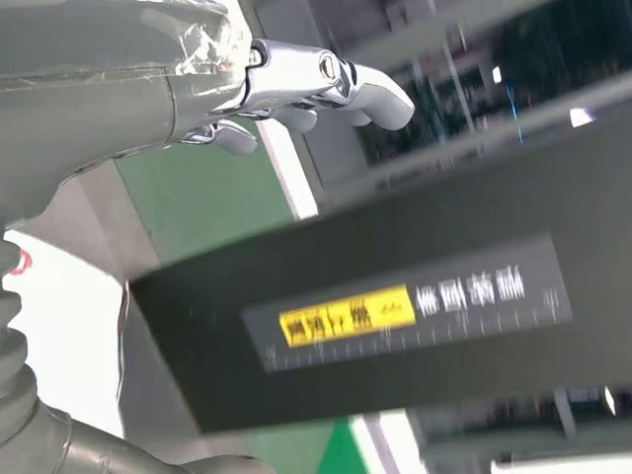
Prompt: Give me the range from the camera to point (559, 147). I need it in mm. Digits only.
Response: 219

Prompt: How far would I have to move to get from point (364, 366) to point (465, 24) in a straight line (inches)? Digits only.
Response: 97.4

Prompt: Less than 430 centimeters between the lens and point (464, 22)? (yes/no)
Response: yes

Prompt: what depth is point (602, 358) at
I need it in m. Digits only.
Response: 0.239

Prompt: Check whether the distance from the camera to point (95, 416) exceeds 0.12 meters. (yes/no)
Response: yes

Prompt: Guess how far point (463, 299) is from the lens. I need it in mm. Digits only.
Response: 256

